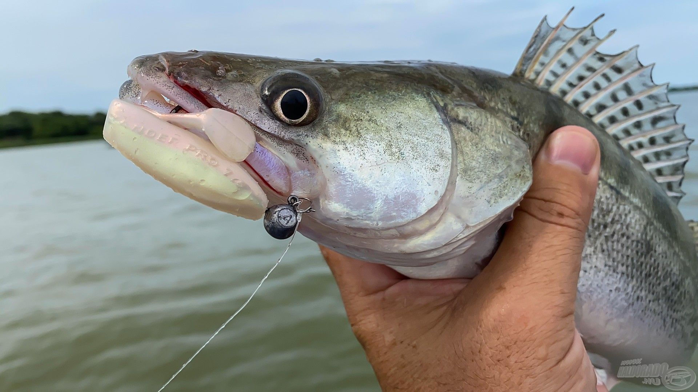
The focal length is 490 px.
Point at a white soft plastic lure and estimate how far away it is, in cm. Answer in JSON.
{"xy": [191, 153], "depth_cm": 17.6}
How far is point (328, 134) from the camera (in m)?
0.200
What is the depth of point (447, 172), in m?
0.214
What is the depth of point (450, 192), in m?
0.219
